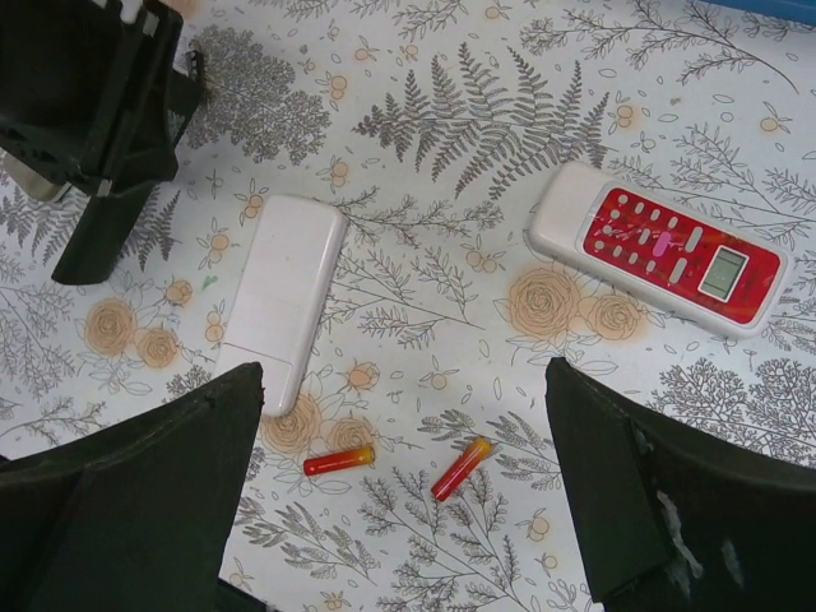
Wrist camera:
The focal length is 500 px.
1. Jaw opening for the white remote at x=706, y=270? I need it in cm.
around 5.4 cm
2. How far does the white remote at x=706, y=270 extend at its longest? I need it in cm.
around 13.2 cm
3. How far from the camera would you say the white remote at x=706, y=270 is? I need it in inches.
around 10.4 in
